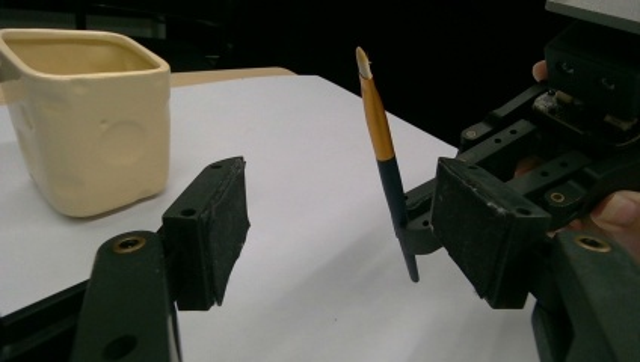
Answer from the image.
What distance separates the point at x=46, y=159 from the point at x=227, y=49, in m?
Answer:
1.017 meters
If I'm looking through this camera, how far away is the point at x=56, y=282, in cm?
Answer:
19.6 centimeters
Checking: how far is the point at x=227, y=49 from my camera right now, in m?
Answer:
1.110 meters
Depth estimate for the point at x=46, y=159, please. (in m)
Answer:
0.202 meters
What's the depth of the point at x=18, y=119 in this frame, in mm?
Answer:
209 millimeters
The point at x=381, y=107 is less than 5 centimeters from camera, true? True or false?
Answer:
false
